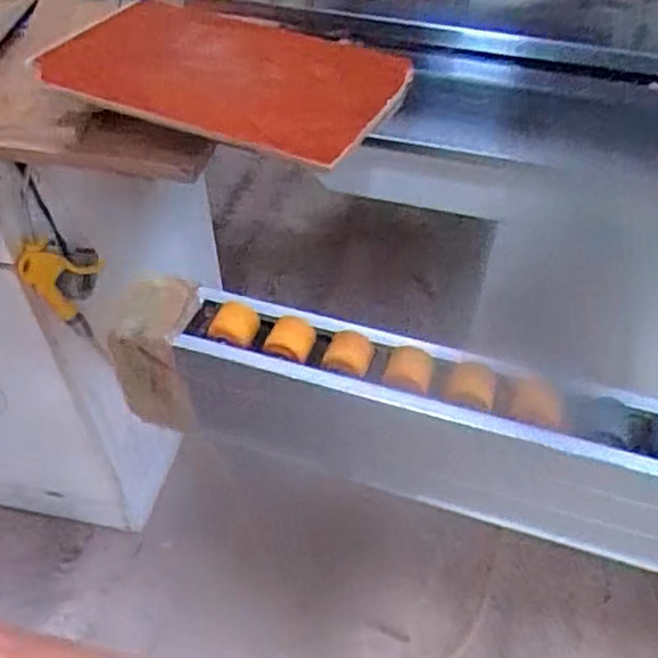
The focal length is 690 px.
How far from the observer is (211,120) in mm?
597

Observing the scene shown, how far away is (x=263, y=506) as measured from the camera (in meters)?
1.287

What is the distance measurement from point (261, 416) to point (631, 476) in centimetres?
22.3

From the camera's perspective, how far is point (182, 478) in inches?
52.48

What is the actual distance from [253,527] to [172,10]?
0.880 m

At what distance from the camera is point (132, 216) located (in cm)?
103.8

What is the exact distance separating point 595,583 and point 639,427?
0.868 metres

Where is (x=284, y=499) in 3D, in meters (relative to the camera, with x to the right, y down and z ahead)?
(-0.083, 0.315, 1.285)

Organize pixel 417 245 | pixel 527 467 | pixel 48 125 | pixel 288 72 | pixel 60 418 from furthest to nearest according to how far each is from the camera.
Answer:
pixel 417 245, pixel 60 418, pixel 48 125, pixel 288 72, pixel 527 467

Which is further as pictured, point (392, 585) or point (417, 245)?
point (417, 245)

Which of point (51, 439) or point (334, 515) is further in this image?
point (334, 515)

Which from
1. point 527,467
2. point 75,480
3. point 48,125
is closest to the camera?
point 527,467

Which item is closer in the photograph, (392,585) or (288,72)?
(288,72)

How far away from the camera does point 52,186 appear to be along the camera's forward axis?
0.905 meters

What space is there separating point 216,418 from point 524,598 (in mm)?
886

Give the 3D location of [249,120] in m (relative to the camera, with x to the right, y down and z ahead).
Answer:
(-0.068, -0.180, 0.598)

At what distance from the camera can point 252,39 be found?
2.195 feet

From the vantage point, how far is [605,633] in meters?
1.129

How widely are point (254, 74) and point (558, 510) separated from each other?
443 mm

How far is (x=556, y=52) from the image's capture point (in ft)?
2.079

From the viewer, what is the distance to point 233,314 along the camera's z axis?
1.461 ft

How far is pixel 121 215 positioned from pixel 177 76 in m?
0.425

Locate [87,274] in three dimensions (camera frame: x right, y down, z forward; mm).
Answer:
(-316, -71, 907)
